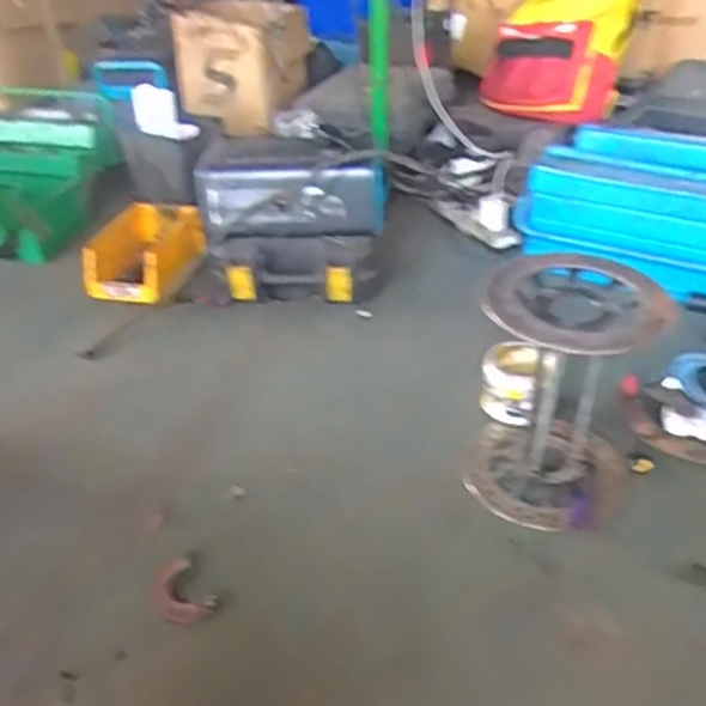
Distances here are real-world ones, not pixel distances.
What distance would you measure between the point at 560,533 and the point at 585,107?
1.174m

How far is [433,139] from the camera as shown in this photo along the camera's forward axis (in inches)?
68.07

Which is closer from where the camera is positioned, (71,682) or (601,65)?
(71,682)

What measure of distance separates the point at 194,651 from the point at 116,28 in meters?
2.216

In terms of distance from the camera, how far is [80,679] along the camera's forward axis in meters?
0.789

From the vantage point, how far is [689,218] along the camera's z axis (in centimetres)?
132.0

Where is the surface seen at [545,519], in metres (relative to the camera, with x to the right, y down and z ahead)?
(0.244, 0.212, 0.955)

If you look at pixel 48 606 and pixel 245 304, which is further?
pixel 245 304

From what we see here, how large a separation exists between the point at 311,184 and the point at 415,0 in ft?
1.669

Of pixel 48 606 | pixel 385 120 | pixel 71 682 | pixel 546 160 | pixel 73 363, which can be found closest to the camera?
pixel 71 682

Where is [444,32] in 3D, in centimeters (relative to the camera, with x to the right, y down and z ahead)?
(22.7, -79.2, 185.9)

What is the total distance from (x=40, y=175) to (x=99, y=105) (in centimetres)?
22.0

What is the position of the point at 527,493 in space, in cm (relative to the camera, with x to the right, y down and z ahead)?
(22.6, 18.2, 97.4)

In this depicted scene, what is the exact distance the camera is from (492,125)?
177.7cm

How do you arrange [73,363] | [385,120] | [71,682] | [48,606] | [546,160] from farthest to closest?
[385,120]
[546,160]
[73,363]
[48,606]
[71,682]

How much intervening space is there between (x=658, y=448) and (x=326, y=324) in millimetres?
601

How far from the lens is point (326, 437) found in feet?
3.686

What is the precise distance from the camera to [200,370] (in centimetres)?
136.0

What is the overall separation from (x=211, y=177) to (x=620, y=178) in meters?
0.748

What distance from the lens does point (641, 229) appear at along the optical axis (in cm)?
135.1

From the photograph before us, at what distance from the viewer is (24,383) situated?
49.87 inches

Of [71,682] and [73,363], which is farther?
[73,363]

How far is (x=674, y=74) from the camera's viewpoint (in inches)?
72.84
